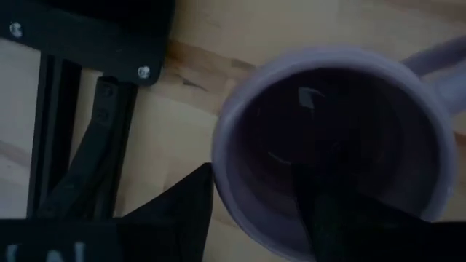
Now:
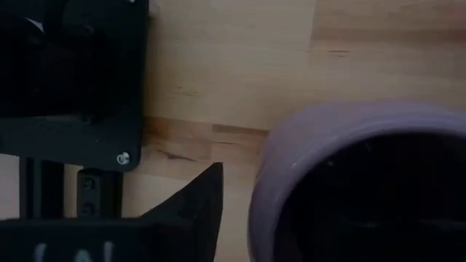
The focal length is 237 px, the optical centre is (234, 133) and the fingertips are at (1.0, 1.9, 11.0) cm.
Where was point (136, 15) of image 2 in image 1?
out of view
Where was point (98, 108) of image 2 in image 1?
[127, 17]
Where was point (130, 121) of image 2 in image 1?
[156, 37]
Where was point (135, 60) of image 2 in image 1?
out of view
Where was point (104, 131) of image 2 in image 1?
[129, 42]
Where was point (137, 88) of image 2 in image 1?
[168, 5]
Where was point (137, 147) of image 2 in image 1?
[158, 64]
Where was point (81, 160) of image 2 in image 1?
[102, 66]
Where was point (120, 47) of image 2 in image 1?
out of view
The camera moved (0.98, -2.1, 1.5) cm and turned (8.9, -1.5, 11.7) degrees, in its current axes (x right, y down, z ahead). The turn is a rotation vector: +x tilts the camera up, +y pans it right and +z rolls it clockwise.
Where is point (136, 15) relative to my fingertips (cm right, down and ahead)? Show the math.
Match in image 1: out of view, so can't triangulate
Estimated depth: about 14.8 cm
Right of the camera = (x - centre x) * depth / focal length = (136 - 234) * 14.8 / 237 = -6.1 cm
Down from the camera = (y - centre y) * depth / focal length = (15 - 133) * 14.8 / 237 = -7.4 cm
Offset = (right, down, depth) - fingertips = (-6.1, -7.4, 14.8) - (1.0, 1.9, 11.0) = (-7.1, -9.3, 3.8) cm
Would the fingertips close on that exact spot? no
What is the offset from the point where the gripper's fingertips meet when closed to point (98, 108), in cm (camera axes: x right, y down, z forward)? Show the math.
Match in image 1: (127, 17)
Lens distortion: small
With the camera's turn undone = (127, 17) rotated by (-8.9, 1.5, -11.7) degrees = (124, 82)
Shift in x = 124 - 98 = 26 px
Pixels from centre = 124 - 234 = -110 px
Depth = (focal length * move right - pixels from centre * move ahead) / shift = (237 * 0.98 - (-110) * 1.5) / 26 = (232.26 - (-165)) / 26 = 397.26 / 26 = 15.3 cm
Right of the camera = (x - centre x) * depth / focal length = (98 - 234) * 15.3 / 237 = -8.8 cm
Down from the camera = (y - centre y) * depth / focal length = (108 - 133) * 15.3 / 237 = -1.6 cm
Offset = (right, down, depth) - fingertips = (-8.8, -1.6, 15.3) - (1.0, 1.9, 11.0) = (-9.8, -3.5, 4.3) cm
Would the fingertips close on that exact spot? no
